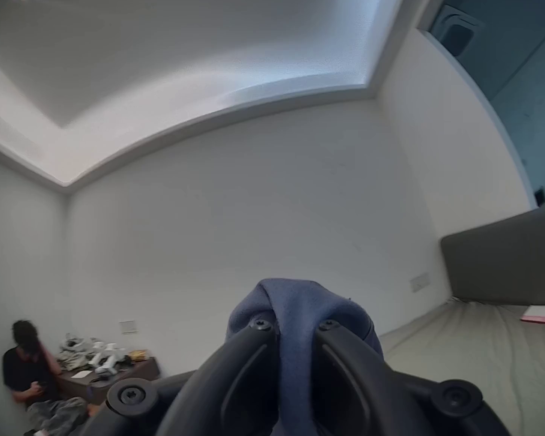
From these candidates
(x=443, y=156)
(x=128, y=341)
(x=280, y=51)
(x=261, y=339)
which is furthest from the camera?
(x=280, y=51)

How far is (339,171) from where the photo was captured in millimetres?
1475

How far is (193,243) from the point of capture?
4.498 feet

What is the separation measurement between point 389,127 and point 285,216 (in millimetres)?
1166

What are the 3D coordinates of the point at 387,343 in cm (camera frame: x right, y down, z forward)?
(68.5, 77.5, 102.6)

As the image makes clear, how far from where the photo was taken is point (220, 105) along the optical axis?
1.521m

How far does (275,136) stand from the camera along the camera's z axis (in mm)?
1560

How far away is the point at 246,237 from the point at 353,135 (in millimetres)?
1154

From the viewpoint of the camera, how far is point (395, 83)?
3.989 ft

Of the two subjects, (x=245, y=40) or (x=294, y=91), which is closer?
(x=245, y=40)

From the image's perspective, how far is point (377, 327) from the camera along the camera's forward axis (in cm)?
119.6

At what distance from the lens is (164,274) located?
132.2 cm

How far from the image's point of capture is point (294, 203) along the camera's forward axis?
1422 mm

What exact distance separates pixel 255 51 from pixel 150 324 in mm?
2147

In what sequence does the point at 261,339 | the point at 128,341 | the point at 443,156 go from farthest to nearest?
the point at 128,341, the point at 443,156, the point at 261,339

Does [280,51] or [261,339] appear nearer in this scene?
[261,339]

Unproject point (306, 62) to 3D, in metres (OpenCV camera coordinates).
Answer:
(0.250, -1.323, 1.480)

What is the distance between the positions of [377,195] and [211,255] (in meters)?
1.229

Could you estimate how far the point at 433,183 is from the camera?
1181mm

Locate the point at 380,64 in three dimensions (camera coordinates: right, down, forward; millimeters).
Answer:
(783, -1185, 1202)

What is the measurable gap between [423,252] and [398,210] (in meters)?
0.377

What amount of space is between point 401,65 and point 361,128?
63.1 centimetres

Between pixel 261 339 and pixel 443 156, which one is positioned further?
pixel 443 156
